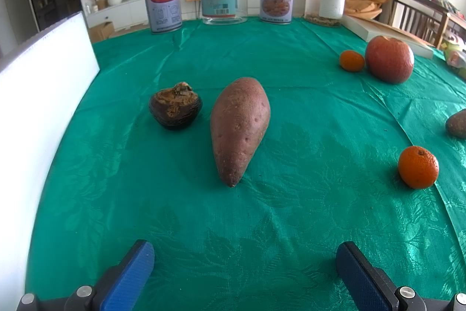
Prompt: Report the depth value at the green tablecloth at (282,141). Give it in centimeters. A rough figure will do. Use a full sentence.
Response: In camera coordinates, the green tablecloth at (282,141) has a depth of 16 centimeters.

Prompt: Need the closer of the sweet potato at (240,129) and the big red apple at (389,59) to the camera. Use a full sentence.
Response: Of the sweet potato at (240,129) and the big red apple at (389,59), the shallower in depth is the sweet potato.

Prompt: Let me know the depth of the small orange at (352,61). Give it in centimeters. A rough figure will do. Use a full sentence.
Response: Measured from the camera, the small orange at (352,61) is 23 centimeters away.

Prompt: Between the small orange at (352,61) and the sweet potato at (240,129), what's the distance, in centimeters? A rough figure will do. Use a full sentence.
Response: The small orange at (352,61) and the sweet potato at (240,129) are 20 centimeters apart.

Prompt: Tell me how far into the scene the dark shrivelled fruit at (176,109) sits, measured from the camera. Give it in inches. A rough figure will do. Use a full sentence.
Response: The dark shrivelled fruit at (176,109) is at a depth of 6 inches.

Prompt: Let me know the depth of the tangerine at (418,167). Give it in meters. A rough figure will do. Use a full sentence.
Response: Measured from the camera, the tangerine at (418,167) is 0.12 meters away.

